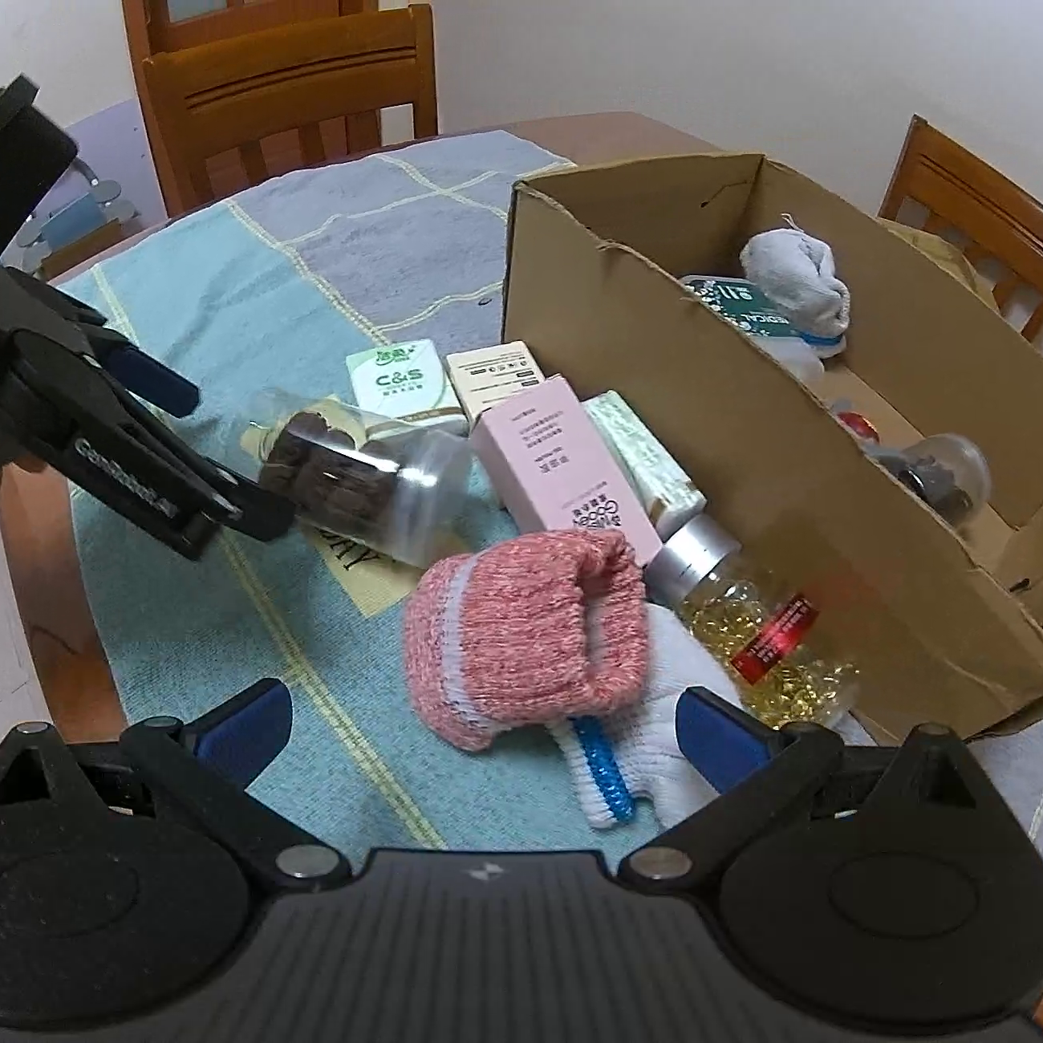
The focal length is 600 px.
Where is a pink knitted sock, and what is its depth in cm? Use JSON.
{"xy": [523, 635], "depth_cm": 15.5}
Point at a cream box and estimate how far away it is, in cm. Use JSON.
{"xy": [499, 374], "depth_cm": 27.0}
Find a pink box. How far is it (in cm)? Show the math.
Pixel: (559, 466)
Opposite edges: (514, 519), (614, 458)
Size in pixels = √((614 − 514)² + (519 − 458)²) = 117 px
True size ≈ 4.4 cm
Distance from the camera = focal length × true size / size in pixels = 600 × 4.4 / 117 = 22.6 cm
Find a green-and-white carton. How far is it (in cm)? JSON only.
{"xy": [407, 382], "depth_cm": 27.3}
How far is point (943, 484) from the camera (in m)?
0.23
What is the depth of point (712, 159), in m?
0.28
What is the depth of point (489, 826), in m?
0.19
